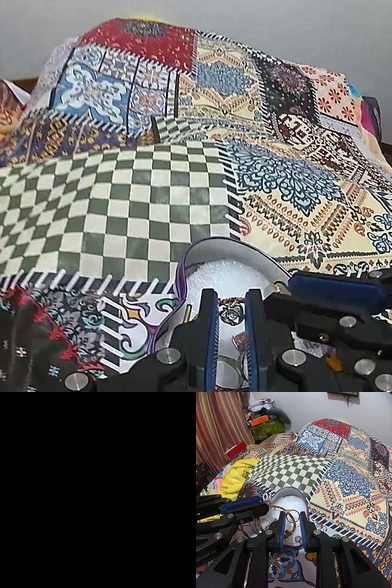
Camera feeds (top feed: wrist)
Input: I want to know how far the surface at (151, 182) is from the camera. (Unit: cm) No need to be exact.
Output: 23 centimetres
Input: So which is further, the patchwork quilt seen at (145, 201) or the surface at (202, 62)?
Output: the surface at (202, 62)
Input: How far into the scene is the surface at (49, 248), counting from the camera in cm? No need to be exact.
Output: 18 centimetres
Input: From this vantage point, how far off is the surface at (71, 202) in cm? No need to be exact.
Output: 21 centimetres
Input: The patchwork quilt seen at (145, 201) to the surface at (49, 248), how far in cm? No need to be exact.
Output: 8 centimetres
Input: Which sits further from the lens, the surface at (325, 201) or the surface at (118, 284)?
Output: the surface at (325, 201)
